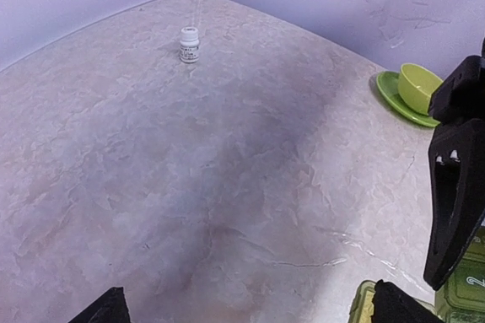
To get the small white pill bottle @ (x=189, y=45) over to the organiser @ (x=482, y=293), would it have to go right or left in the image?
Right.
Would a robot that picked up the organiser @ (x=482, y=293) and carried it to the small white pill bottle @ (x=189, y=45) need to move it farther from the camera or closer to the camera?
Farther.
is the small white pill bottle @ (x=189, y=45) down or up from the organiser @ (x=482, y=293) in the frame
Up.
